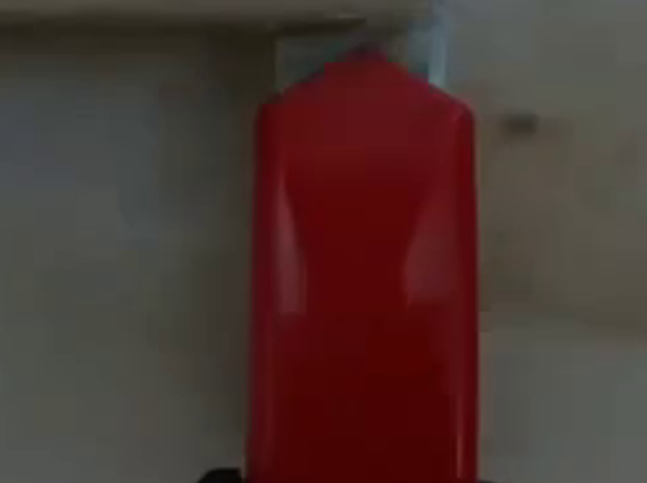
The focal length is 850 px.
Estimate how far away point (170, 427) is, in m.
0.13
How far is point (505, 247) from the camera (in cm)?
11.7
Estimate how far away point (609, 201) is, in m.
0.12
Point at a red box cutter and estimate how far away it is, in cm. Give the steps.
Position in the image: (367, 328)
Edge pixels: (250, 440), (474, 444)
Apparent size = sqrt((474 - 250)**2 + (444 - 440)**2) = 224 px
Physical size ~ 2.4 cm
Distance from the camera = focal length * physical size / apparent size = 850 * 2.4 / 224 = 9.1 cm
